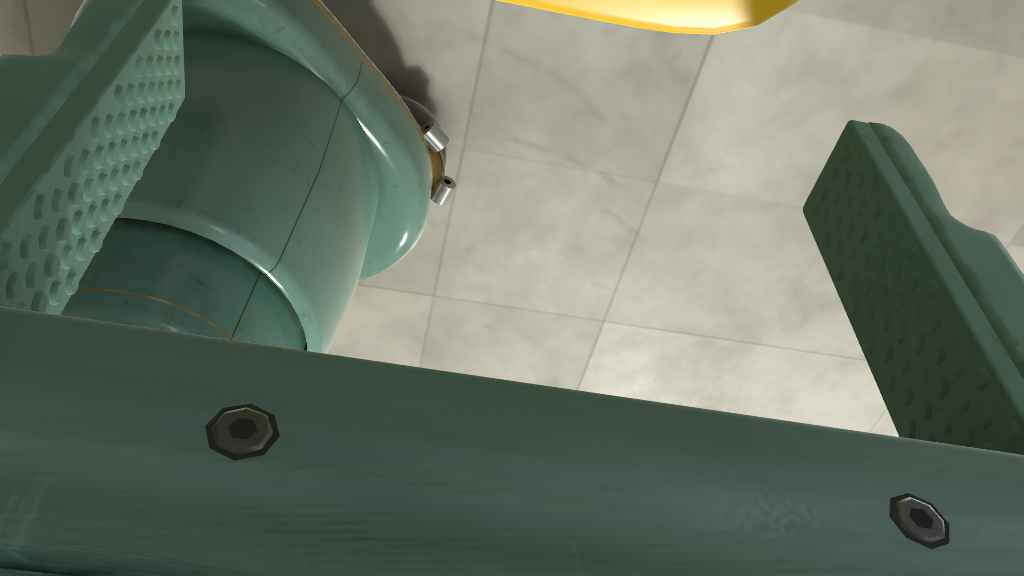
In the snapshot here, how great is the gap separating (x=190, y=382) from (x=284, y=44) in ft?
3.073

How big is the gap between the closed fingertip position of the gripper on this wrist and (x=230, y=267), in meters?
0.667

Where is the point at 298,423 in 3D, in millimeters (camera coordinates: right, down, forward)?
(-15, 9, 61)

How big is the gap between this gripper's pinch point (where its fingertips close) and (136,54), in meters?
0.061

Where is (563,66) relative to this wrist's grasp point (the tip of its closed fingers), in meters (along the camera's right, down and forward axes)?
(0.071, -0.281, 1.083)

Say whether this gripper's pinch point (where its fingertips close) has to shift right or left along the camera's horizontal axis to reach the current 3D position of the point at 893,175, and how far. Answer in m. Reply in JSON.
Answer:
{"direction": "right", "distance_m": 0.059}

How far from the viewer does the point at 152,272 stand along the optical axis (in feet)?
2.373

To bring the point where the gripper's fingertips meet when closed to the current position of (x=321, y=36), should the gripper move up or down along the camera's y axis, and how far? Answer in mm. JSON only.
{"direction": "up", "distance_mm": 243}

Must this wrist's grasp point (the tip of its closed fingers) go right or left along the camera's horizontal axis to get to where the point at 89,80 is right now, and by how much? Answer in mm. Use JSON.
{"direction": "left", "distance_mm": 55}

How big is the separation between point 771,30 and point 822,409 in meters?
0.832

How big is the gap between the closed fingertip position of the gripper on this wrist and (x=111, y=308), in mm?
631

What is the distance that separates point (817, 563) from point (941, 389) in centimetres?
6.2

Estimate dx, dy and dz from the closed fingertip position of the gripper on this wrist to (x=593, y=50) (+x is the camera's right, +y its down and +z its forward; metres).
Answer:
(0.112, -0.299, 1.067)

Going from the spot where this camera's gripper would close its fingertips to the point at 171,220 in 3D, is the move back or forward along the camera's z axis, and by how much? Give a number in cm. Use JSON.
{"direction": "forward", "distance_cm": 59.5}

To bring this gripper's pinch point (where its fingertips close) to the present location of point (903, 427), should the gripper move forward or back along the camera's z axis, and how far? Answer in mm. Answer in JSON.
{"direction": "back", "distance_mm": 29}

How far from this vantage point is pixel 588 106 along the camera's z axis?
127.5 cm

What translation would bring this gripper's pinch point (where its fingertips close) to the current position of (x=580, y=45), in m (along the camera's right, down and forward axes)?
(0.093, -0.305, 1.062)

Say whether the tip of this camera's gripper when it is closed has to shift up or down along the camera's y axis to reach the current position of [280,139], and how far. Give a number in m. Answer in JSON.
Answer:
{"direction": "up", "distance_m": 0.113}

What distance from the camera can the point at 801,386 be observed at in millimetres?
1679

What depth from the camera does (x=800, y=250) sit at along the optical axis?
145.6cm
